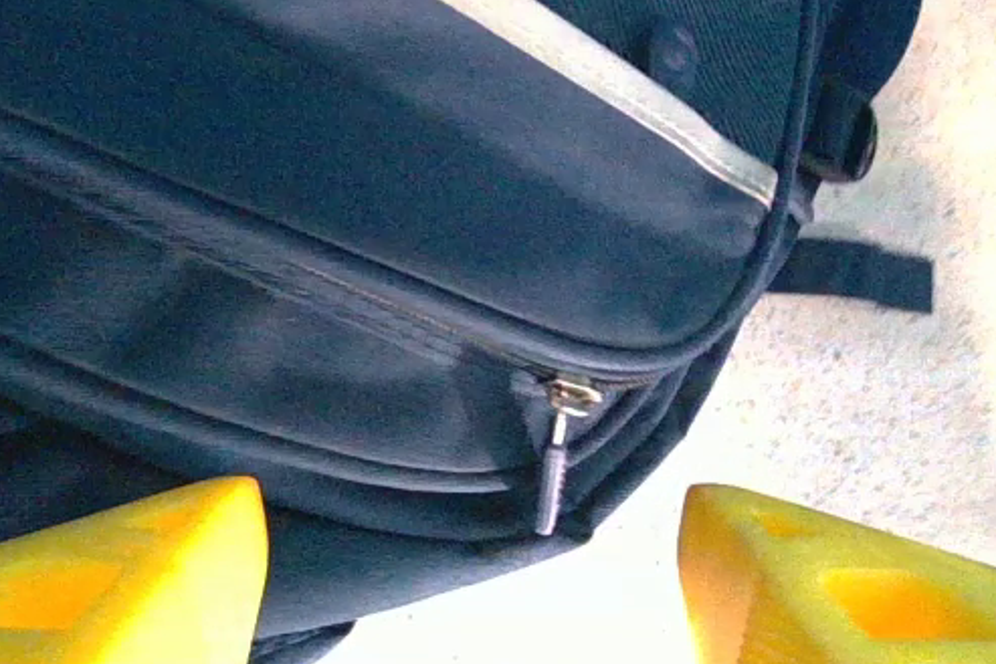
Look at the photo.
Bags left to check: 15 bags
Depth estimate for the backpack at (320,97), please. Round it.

13 cm

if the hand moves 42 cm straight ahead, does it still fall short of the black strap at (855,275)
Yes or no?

no

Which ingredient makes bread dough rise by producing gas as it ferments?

Yeast makes bread dough rise.

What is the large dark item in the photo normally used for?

Carrying belongings

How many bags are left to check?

There are 15 bags left to check.

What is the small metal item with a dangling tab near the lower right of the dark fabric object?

It is a zipper pull.

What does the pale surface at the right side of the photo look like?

It has a speckled, grainy look.

